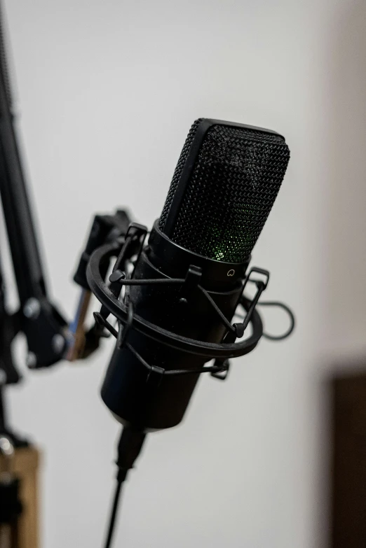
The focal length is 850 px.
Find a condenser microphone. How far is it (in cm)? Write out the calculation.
Location: (191, 271)
Opposite edges: (132, 425), (247, 127)
Apparent size = sqrt((247 - 132)**2 + (425 - 127)**2) = 319 px
Physical size ~ 16.1 cm
Depth = focal length * physical size / apparent size = 850 * 16.1 / 319 = 42.9 cm
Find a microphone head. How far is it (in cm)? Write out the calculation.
Location: (224, 188)
Opposite edges: (196, 253), (251, 127)
Apparent size = sqrt((251 - 196)**2 + (253 - 127)**2) = 137 px
Physical size ~ 6.8 cm
Depth = focal length * physical size / apparent size = 850 * 6.8 / 137 = 42.2 cm
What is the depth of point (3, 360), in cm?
59.6
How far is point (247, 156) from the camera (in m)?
0.42
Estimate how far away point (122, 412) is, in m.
0.46
